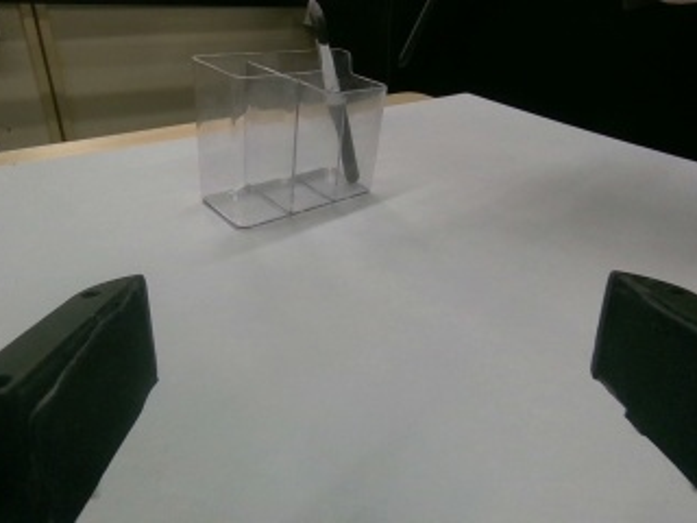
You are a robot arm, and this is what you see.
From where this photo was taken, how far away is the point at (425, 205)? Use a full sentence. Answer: The picture puts the point at (425, 205) at a depth of 38 cm.
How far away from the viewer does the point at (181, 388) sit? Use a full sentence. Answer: The distance between the lens and the point at (181, 388) is 20 cm.
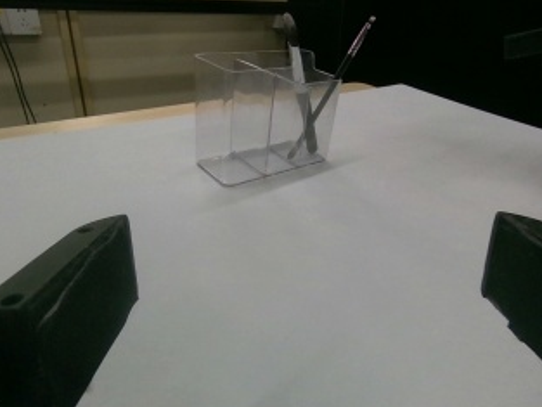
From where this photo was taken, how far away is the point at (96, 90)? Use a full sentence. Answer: The picture puts the point at (96, 90) at a depth of 140 cm.
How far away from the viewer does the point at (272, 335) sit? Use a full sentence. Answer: The distance between the lens and the point at (272, 335) is 20 cm.
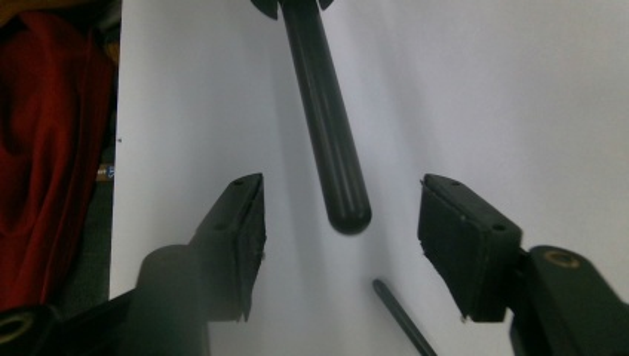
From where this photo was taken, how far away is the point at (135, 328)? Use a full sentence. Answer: The picture puts the point at (135, 328) at a depth of 5 cm.
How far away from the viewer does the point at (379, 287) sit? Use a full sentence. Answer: The distance between the lens and the point at (379, 287) is 15 cm.
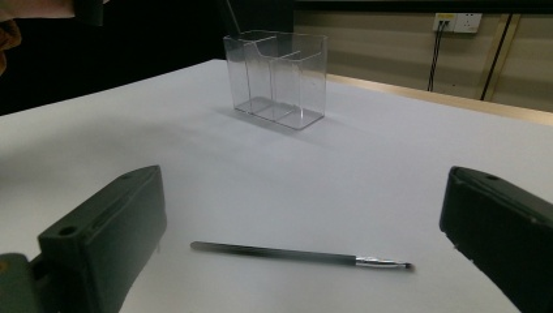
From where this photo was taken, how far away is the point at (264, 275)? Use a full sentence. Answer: The picture puts the point at (264, 275) at a depth of 18 cm.
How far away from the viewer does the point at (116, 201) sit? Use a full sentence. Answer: The distance between the lens and the point at (116, 201) is 7 cm.
